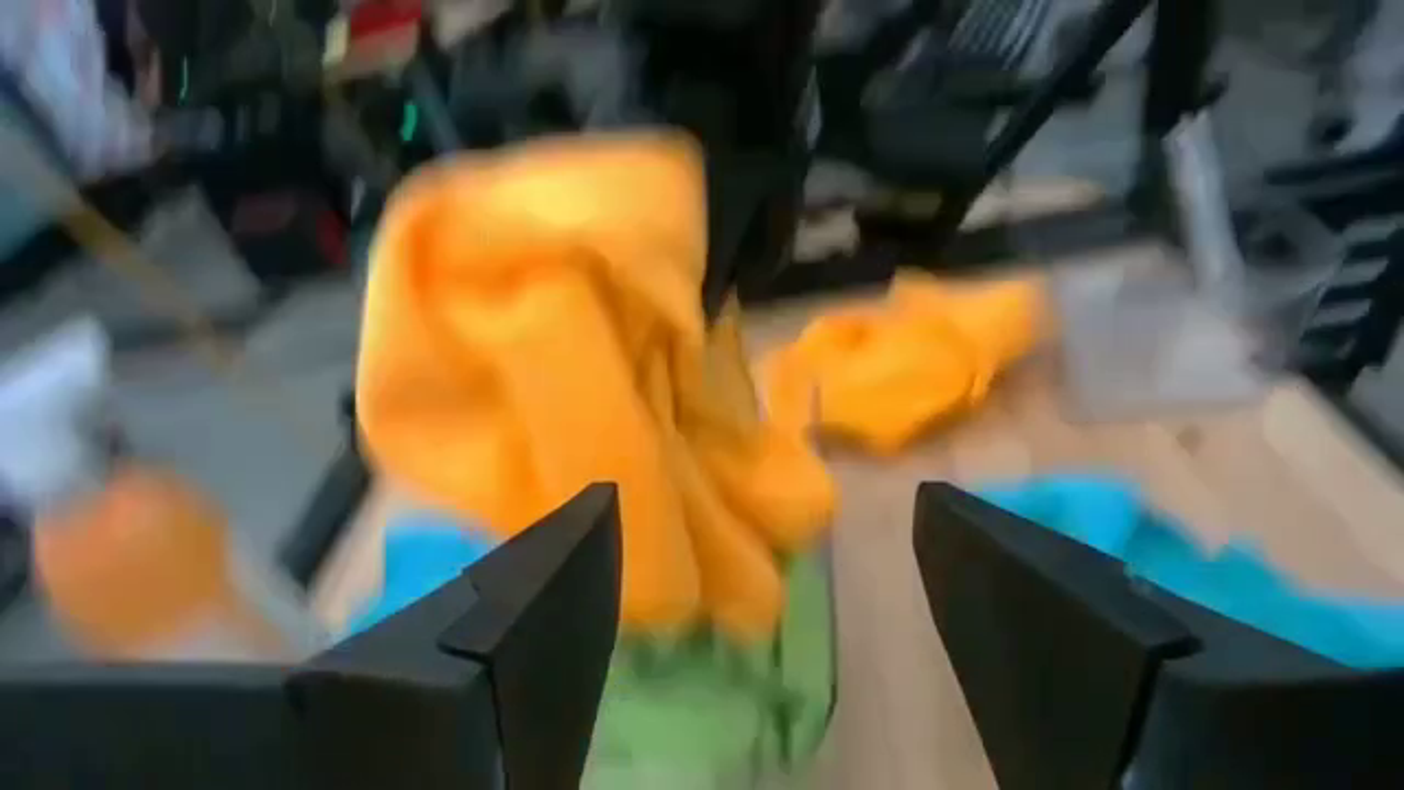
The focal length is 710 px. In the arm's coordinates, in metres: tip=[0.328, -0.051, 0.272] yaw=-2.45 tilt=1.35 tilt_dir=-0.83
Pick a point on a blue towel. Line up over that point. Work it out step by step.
Blue towel: at (1089, 505)
Where the gripper would land: below the image
Error right in the image ~ 0.149 m
Error up in the image ~ 0.210 m
Image right, in the arm's axes = (cos(yaw), sin(yaw)) = (cos(-2.45), sin(-2.45)) = (-0.770, -0.638)
Image up, in the arm's axes = (-sin(yaw), cos(yaw)) = (0.638, -0.770)
Move = error right * image right + error up * image up = 0.149 * (-0.770, -0.638) + 0.210 * (0.638, -0.770) = (0.019, -0.257) m
Goal = tip + move = (0.328, -0.051) + (0.019, -0.257) = (0.347, -0.308) m
Distance to move = sqrt(0.019**2 + (-0.257)**2) = 0.258 m
Lined up before moving (within 0.02 m)? 0.258 >= 0.02, so no
